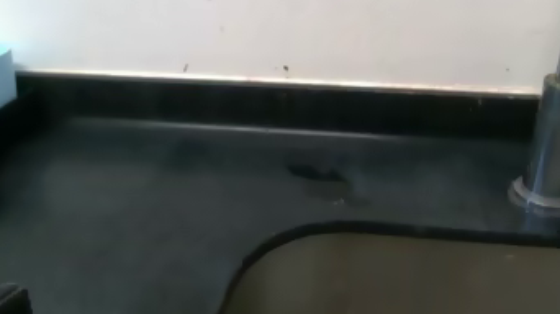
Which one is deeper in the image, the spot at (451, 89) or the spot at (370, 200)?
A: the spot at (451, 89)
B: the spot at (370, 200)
A: the spot at (451, 89)
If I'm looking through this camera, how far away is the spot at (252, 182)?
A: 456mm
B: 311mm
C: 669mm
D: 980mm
A: 456mm
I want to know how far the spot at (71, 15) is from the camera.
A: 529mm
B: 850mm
A: 529mm
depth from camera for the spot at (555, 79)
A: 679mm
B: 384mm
B: 384mm
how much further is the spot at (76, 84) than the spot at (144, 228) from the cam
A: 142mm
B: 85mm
A: 142mm
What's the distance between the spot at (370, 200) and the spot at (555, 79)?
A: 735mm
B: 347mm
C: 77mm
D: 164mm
D: 164mm
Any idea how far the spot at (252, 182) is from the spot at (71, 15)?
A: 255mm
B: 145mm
A: 255mm
